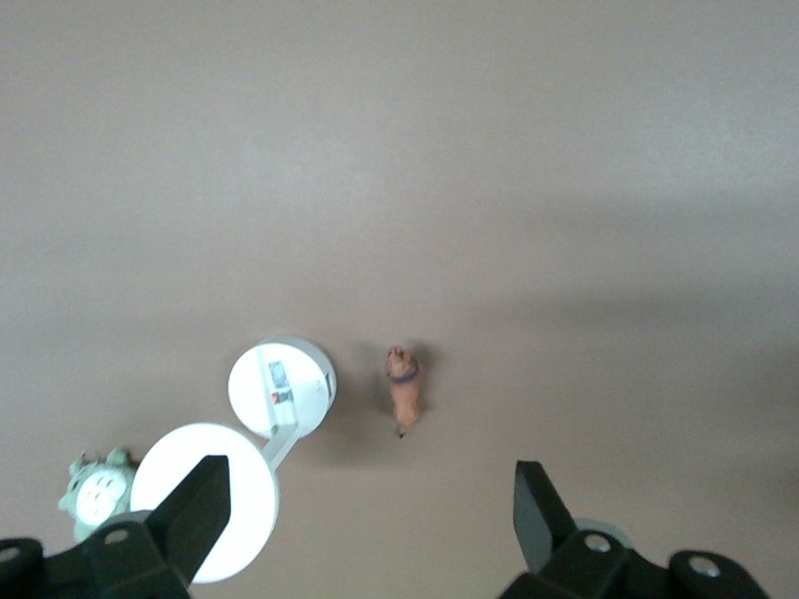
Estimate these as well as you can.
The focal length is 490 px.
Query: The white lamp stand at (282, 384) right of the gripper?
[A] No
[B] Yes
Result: A
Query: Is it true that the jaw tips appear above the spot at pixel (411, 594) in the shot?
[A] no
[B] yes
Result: B
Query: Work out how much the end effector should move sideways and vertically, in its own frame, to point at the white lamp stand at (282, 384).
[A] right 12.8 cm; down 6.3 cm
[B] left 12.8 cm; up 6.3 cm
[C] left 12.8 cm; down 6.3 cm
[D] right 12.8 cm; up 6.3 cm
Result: C
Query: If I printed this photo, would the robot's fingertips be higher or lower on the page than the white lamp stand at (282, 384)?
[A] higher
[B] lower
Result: B
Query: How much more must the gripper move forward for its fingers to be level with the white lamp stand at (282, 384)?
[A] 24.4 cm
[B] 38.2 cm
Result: B
